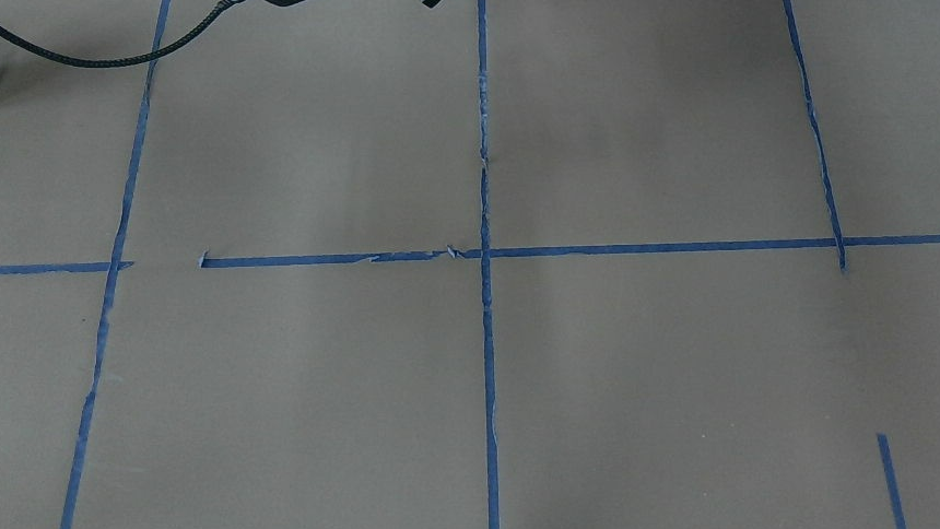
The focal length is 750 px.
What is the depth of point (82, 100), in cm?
88.9
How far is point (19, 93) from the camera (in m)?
0.888
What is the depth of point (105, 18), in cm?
93.4
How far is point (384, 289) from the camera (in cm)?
81.3
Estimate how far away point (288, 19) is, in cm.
95.6
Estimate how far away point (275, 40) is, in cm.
93.4
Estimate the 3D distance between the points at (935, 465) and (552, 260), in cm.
43.8
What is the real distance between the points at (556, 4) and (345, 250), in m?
0.407
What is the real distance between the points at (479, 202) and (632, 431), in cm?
29.4
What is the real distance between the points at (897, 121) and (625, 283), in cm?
40.4
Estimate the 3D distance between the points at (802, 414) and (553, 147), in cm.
39.4
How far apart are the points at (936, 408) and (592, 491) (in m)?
0.369
